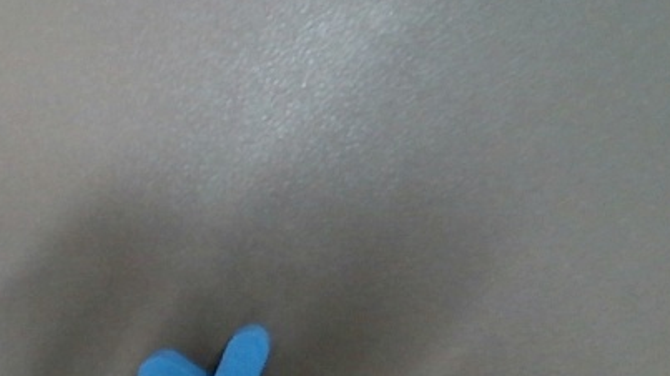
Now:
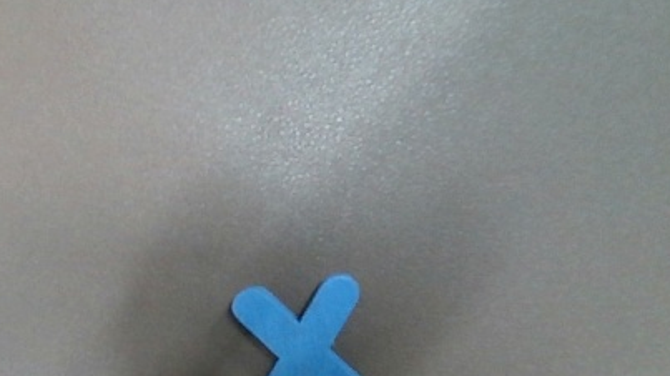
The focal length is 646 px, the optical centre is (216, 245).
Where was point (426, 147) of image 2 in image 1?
[334, 188]
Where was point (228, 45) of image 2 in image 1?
[114, 93]
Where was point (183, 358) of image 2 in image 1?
out of view
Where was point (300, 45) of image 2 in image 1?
[191, 88]
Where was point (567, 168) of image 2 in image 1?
[485, 200]
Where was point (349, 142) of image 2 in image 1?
[252, 188]
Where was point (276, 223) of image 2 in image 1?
[182, 280]
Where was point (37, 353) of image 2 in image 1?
out of view
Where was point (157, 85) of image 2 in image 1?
[42, 141]
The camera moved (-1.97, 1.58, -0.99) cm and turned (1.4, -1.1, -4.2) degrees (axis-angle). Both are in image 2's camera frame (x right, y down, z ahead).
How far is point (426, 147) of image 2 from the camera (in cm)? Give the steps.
Match in image 1: (334, 188)
Lens distortion: small
Without the rotation = (334, 188) rotated by (-1.4, 1.1, 4.2) degrees = (350, 213)
Shift in x = 350 − 426 = -76 px
Pixels from centre = 350 − 216 = 134 px
Depth = (focal length × move right − pixels from centre × move ahead) / shift = (646 × (-1.97) − 134 × (-0.99)) / (-76) = (-1272.62 − (-132.66)) / (-76) = -1139.96 / (-76) = 15.0 cm
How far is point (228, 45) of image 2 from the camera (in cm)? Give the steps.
Match in image 1: (114, 93)
Lens distortion: small
Without the rotation = (114, 93) rotated by (-1.4, 1.1, 4.2) degrees = (138, 103)
Shift in x = 138 − 228 = -90 px
Pixels from centre = 138 − 216 = -78 px
Depth = (focal length × move right − pixels from centre × move ahead) / shift = (646 × (-1.97) − (-78) × (-0.99)) / (-90) = (-1272.62 − 77.22) / (-90) = -1349.84 / (-90) = 15.0 cm
